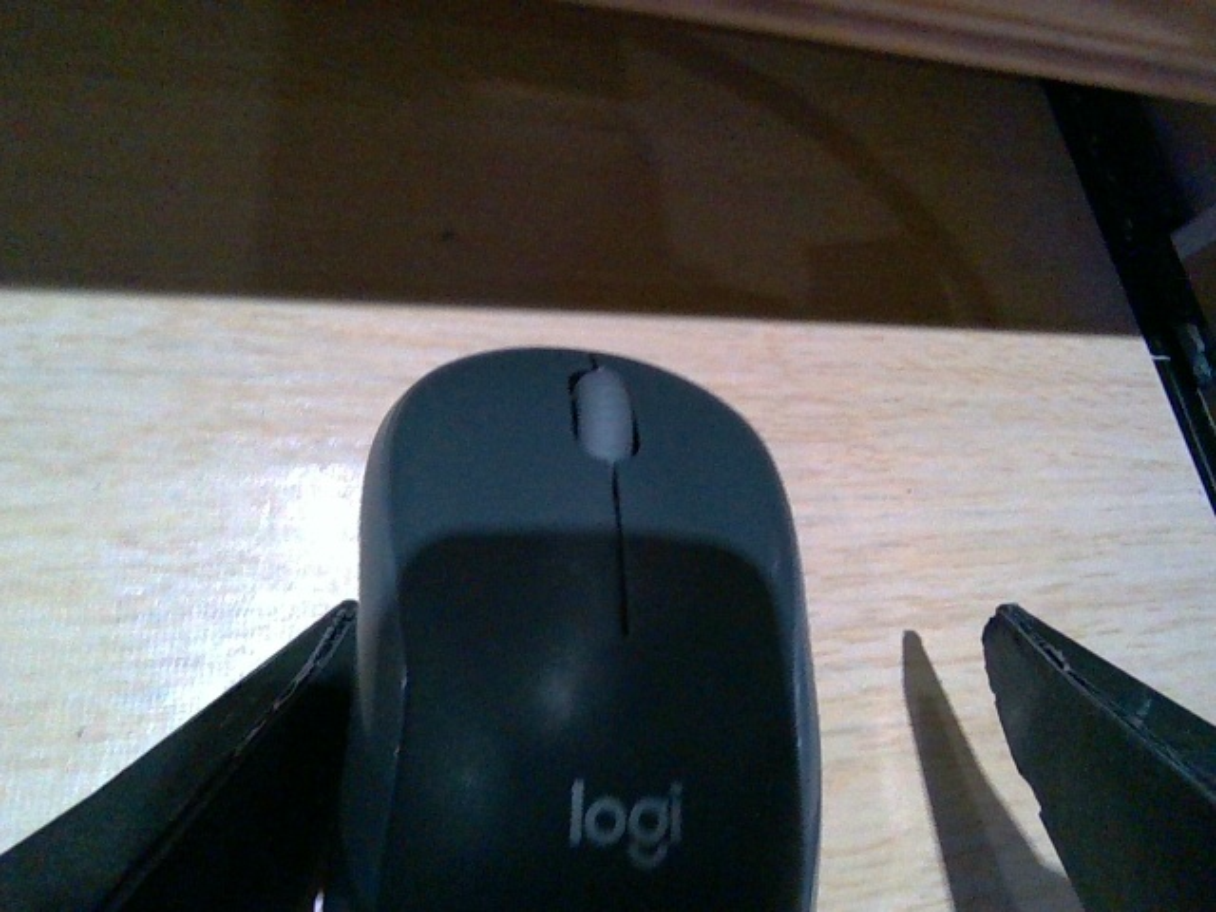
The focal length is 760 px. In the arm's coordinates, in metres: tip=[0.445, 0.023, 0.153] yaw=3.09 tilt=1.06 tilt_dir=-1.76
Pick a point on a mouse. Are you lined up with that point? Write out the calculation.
Mouse: at (580, 665)
Spot straight below the gripper: (667, 634)
Error right in the picture ≈ -0.016 m
Error up in the picture ≈ -0.010 m
Picture right, in the arm's axes = (cos(yaw), sin(yaw)) = (cos(3.09), sin(3.09)) = (-0.999, 0.052)
Picture up, in the arm's axes = (-sin(yaw), cos(yaw)) = (-0.052, -0.999)
Move = error right · picture right + error up · picture up = -0.016 · (-0.999, 0.052) + (-0.010) · (-0.052, -0.999) = (0.017, 0.009) m
Target = tip + move = (0.445, 0.023) + (0.017, 0.009) = (0.462, 0.032) m
Length of the move = √(0.017² + 0.009²) = 0.019 m
Lined up (within 0.02 m)? 0.019 < 0.02, so yes
